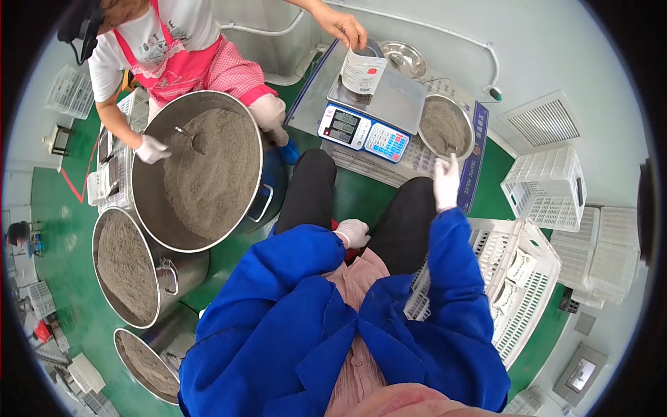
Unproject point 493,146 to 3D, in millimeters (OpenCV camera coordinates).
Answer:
(1172, -469, 1133)

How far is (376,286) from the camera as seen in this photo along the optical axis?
0.452 m

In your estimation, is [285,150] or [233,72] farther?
[285,150]

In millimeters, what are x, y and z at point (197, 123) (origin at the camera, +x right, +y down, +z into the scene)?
(-517, -348, 668)

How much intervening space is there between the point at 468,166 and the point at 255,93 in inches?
33.06

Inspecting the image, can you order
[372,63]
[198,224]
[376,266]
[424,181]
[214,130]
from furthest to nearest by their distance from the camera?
[198,224]
[214,130]
[424,181]
[376,266]
[372,63]

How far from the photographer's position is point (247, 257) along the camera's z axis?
387 mm

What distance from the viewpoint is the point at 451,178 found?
1.506 feet

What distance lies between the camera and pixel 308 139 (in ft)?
3.799

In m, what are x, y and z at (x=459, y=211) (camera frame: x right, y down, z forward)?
(0.296, -0.002, 0.421)

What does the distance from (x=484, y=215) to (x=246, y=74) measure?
152.5 cm

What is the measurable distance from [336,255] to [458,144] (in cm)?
59.9

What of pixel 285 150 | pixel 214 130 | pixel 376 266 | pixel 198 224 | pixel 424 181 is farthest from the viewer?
pixel 285 150

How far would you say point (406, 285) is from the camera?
530 mm

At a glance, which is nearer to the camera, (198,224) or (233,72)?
(233,72)

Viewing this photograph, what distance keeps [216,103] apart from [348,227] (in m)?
0.614

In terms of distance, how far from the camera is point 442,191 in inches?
17.85

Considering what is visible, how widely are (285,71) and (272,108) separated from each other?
0.566m

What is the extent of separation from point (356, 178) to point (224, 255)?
0.790 meters

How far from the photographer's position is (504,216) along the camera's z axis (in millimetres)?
1166

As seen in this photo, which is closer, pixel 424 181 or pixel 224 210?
pixel 424 181

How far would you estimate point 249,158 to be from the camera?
0.721m

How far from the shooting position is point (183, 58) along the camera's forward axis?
40.1 centimetres
